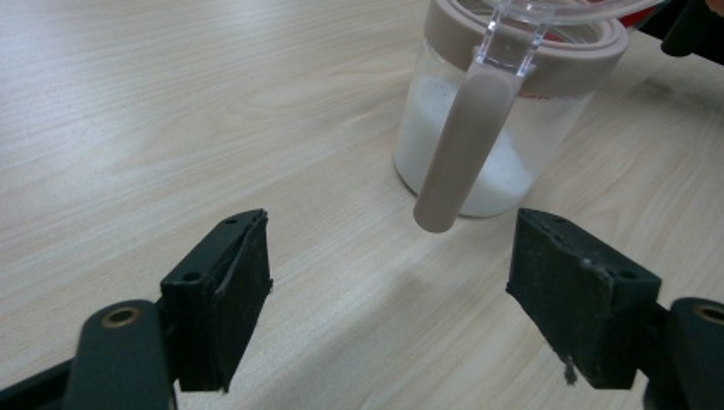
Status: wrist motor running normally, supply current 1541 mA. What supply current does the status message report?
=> 1541 mA
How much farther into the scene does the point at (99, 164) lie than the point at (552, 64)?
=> Approx. 6.2 centimetres.
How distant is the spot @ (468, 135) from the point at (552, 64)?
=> Approx. 3.9 centimetres.
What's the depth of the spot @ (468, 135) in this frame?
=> Approx. 12.4 centimetres.
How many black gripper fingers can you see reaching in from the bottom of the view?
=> There are two black gripper fingers.
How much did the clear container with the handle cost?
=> Can't tell its price from a photo.
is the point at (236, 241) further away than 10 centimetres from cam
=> No.
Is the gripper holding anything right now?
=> No, nothing is between its jaws.
